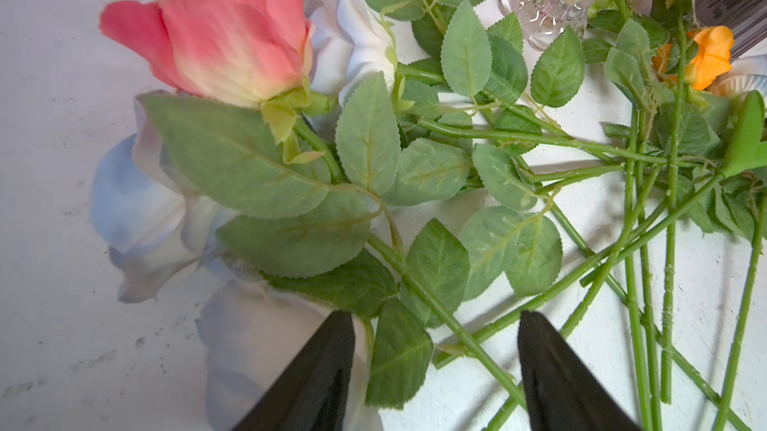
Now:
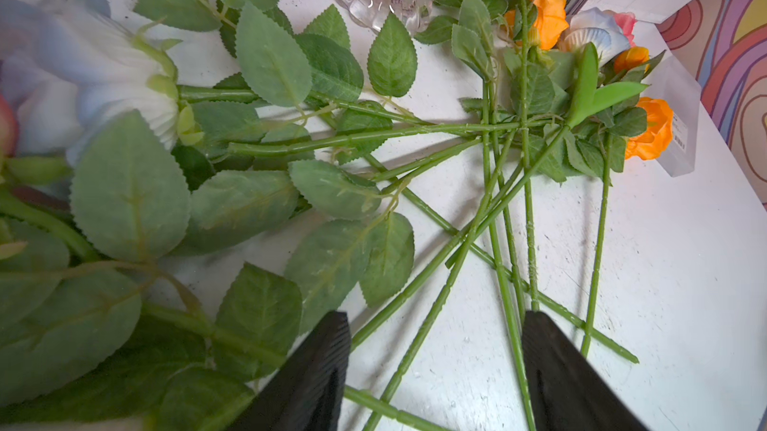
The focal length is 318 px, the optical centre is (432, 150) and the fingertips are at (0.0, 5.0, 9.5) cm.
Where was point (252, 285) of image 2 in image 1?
[431, 242]
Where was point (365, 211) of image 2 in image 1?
[523, 205]
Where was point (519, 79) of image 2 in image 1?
[669, 115]
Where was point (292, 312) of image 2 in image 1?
[460, 278]
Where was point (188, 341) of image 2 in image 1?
[382, 274]
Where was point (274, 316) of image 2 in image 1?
[446, 277]
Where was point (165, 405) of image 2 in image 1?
[382, 321]
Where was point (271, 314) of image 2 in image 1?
[444, 273]
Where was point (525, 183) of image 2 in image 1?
[669, 224]
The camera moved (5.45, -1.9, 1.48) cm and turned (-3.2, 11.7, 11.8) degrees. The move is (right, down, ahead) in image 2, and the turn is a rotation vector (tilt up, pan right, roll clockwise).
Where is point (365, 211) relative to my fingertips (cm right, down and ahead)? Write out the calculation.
Same point in image 1: (523, 205)
Lens distortion: small
Corrected for the turn = (523, 205) rotated by (3.2, -11.7, -11.8) degrees = (463, 173)
Shift in x = 463 - 365 = 98 px
Pixels from centre = 463 - 432 = 31 px
Depth = (focal length · move right - pixels from centre · move ahead) / shift = (318 · 5.45 - 31 · 1.48) / 98 = (1733.1 - 45.88) / 98 = 1687.22 / 98 = 17.2 cm
Right of the camera ≈ -3.7 cm
Down from the camera ≈ 3.1 cm
Offset = (right, down, depth) - fingertips = (-3.7, 3.1, 17.2) - (0.0, 5.0, 9.5) = (-3.7, -1.9, 7.7) cm
Between the fingers? no
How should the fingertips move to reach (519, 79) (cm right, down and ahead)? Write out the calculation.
Same point in image 1: (669, 115)
Lens distortion: small
Corrected for the turn = (669, 115) rotated by (3.2, -11.7, -11.8) degrees = (570, 65)
Shift in x = 570 - 519 = 51 px
Pixels from centre = 570 - 432 = 138 px
Depth = (focal length · move right - pixels from centre · move ahead) / shift = (318 · 5.45 - 138 · 1.48) / 51 = (1733.1 - 204.24) / 51 = 1528.86 / 51 = 30.0 cm
Right of the camera ≈ 8.2 cm
Down from the camera ≈ -6.3 cm
Offset = (right, down, depth) - fingertips = (8.2, -6.3, 30.0) - (0.0, 5.0, 9.5) = (8.2, -11.3, 20.5) cm
Between the fingers? no
